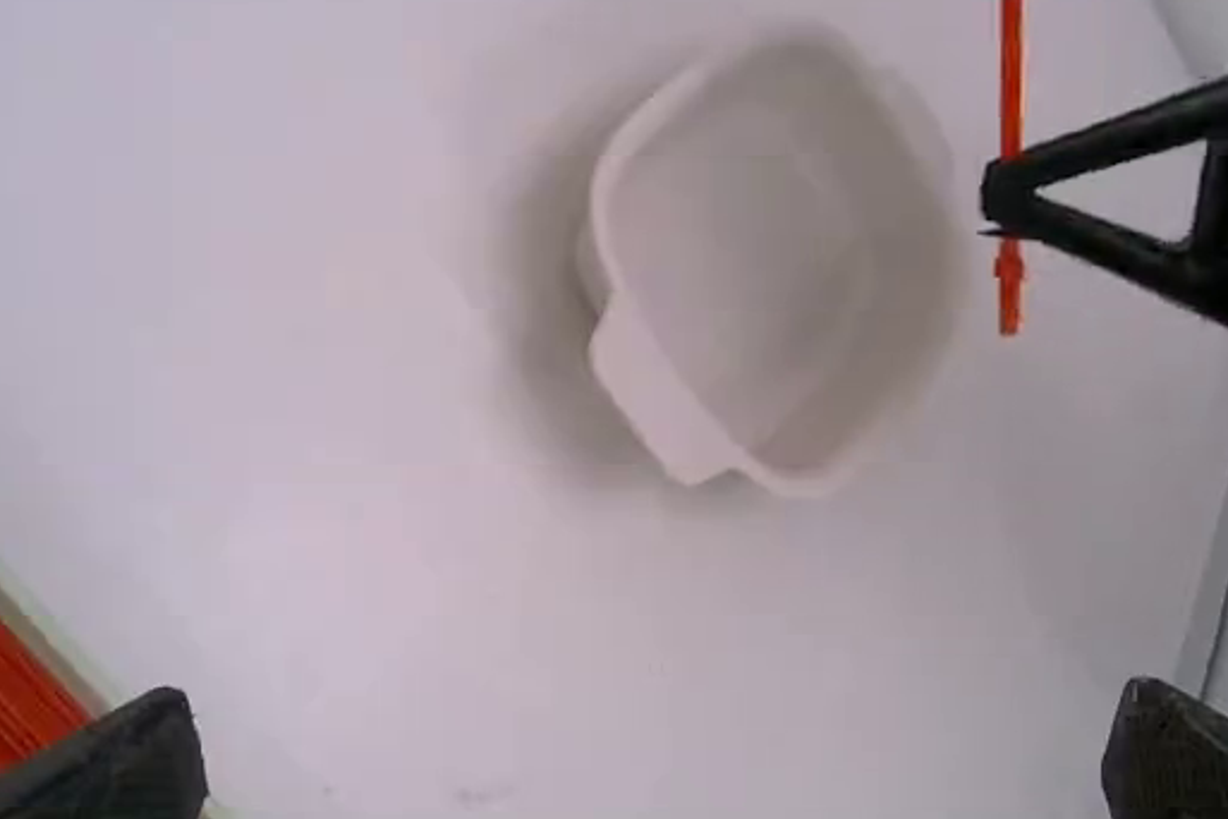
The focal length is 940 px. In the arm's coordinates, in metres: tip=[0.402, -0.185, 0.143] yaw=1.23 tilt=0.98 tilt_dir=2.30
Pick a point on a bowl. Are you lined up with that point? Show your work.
Bowl: at (764, 269)
Where the gripper would land, going straight down: (250, 741)
Gap right in the picture ≈ 0.177 m
Gap up in the picture ≈ 0.181 m
Picture right, in the arm's axes = (cos(yaw), sin(yaw)) = (cos(1.23), sin(1.23)) = (0.334, 0.942)
Picture up, in the arm's axes = (-sin(yaw), cos(yaw)) = (-0.942, 0.334)
Move = gap right * picture right + gap up * picture up = 0.177 * (0.334, 0.942) + 0.181 * (-0.942, 0.334) = (-0.111, 0.227) m
Target = tip + move = (0.402, -0.185) + (-0.111, 0.227) = (0.291, 0.042) m
Length of the move = sqrt((-0.111)^2 + 0.227^2) = 0.253 m
Lined up (within 0.02 m)? 0.253 >= 0.02, so no
